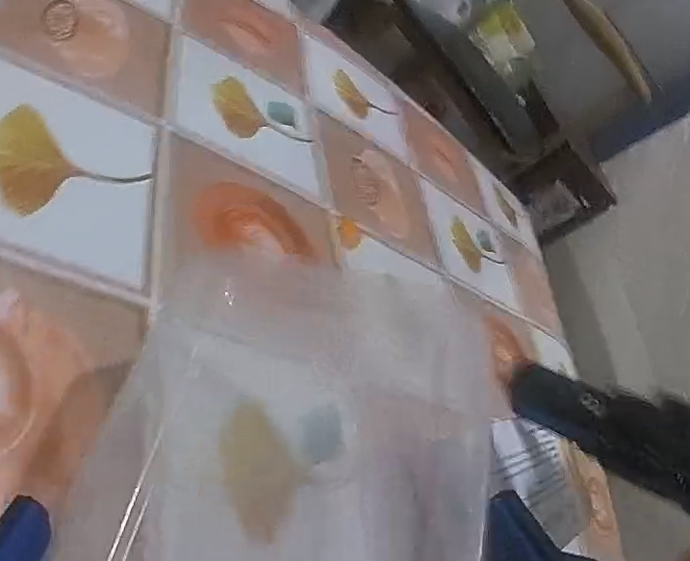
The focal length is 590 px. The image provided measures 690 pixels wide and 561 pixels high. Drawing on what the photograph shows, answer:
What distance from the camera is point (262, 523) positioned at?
6.72 inches

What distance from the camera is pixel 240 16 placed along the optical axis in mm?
364

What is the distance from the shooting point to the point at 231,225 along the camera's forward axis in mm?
244

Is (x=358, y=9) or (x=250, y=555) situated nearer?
(x=250, y=555)

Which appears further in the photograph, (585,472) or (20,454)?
(585,472)

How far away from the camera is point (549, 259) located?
1.885 meters

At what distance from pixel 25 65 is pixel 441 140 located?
367 millimetres

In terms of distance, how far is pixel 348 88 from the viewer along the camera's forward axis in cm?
41.9

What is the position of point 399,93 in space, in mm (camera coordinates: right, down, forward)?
(51, -164, 501)

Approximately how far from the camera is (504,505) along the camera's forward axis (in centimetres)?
10.3

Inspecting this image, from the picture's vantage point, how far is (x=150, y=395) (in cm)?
16.9

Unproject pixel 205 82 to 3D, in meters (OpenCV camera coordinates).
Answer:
(-0.070, -0.104, 0.289)

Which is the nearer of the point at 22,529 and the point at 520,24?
the point at 22,529

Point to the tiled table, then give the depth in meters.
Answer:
(33, 165), 0.182 meters

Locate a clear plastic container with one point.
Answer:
(296,558)

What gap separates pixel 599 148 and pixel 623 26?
1.520 ft

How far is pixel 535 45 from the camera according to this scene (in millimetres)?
1763

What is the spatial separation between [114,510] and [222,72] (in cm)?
24.3

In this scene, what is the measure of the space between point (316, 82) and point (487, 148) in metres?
0.721
